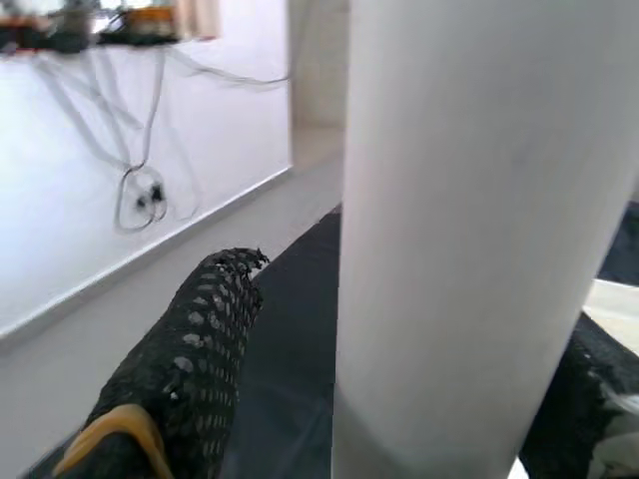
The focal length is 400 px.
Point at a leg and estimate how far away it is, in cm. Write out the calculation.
Location: (469, 230)
Opposite edges: (341, 233), (609, 244)
Span in the image = √((609 - 341)² + (244 - 233)²) = 268 px
True span ≈ 3.5 cm
Depth = focal length · true span / span in the image = 400 · 3.5 / 268 = 5.2 cm
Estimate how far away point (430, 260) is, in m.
0.050
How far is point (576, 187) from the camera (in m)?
0.044
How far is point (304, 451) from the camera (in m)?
0.267
